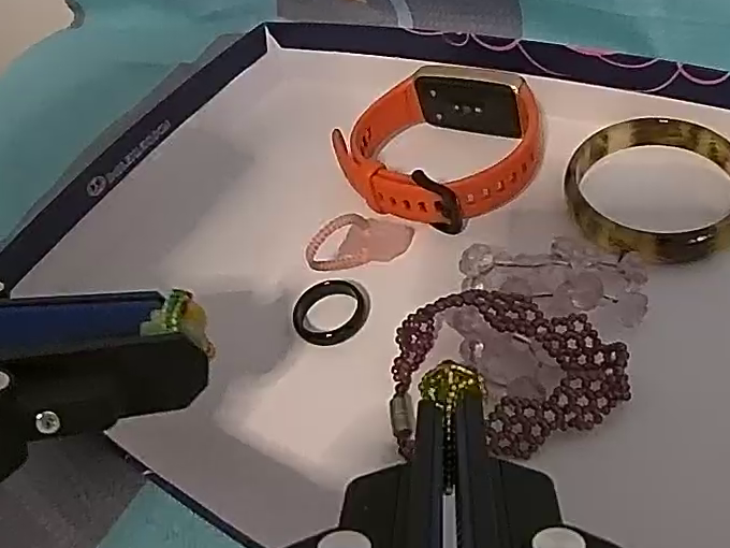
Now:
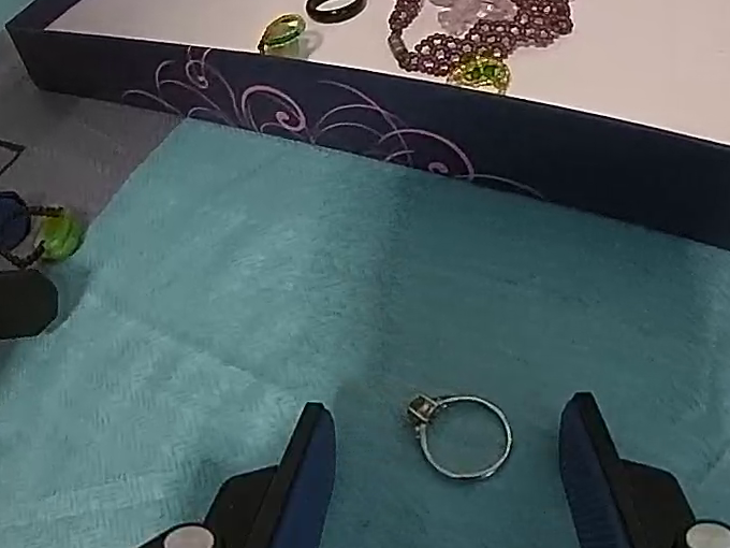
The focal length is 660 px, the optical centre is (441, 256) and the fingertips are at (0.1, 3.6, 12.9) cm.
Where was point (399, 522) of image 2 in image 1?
out of view
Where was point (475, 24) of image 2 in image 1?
[496, 404]
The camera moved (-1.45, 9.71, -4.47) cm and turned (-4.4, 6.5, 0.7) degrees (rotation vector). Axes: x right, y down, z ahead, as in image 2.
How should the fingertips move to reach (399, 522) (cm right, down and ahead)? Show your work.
In image 1: out of view, so can't triangulate
Depth: about 11.8 cm
Right of the camera: about -0.8 cm
Down from the camera: about 5.0 cm
From the fingertips = (right, down, depth) - fingertips = (-0.8, 5.0, 11.8) - (0.1, 3.6, 12.9) = (-0.9, 1.4, -1.1) cm
Is that point where the fingertips would close? maybe
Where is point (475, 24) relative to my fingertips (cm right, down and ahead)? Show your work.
In image 1: (496, 404)
Lens distortion: small
Without the rotation = (496, 404) rotated by (4.4, -6.5, -0.7) degrees = (422, 351)
Shift in y = 351 - 24 = 327 px
Pixels from centre = 351 - 256 = 95 px
Depth = (focal length * move down - pixels from centre * move ahead) / shift = (660 * 9.71 - 95 * (-4.47)) / 327 = (6408.6 - (-424.65)) / 327 = 6833.25 / 327 = 20.9 cm
Right of the camera: about 1.1 cm
Down from the camera: about -7.7 cm
From the fingertips = (right, down, depth) - fingertips = (1.1, -7.7, 20.9) - (0.1, 3.6, 12.9) = (1.0, -11.3, 8.0) cm
Is that point where the fingertips would close? no
